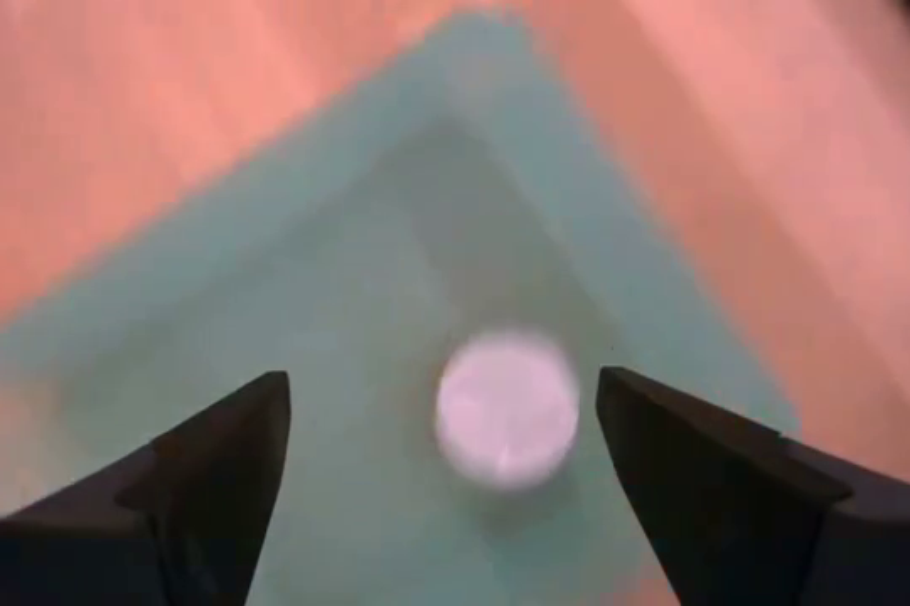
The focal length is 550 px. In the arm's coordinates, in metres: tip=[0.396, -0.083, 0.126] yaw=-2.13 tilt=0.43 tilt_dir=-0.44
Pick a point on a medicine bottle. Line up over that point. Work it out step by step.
Medicine bottle: at (508, 409)
Spot straight below the gripper: (440, 375)
Offset right in the image ≈ 0.021 m
Offset up in the image ≈ -0.011 m
Image right, in the arm's axes = (cos(yaw), sin(yaw)) = (cos(-2.13), sin(-2.13)) = (-0.531, -0.848)
Image up, in the arm's axes = (-sin(yaw), cos(yaw)) = (0.848, -0.531)
Move = offset right * image right + offset up * image up = 0.021 * (-0.531, -0.848) + (-0.011) * (0.848, -0.531) = (-0.020, -0.012) m
Target = tip + move = (0.396, -0.083) + (-0.020, -0.012) = (0.376, -0.095) m
Length of the move = sqrt((-0.020)^2 + (-0.012)^2) = 0.023 m
Lined up before the move (within 0.02 m)? 0.023 >= 0.02, so no
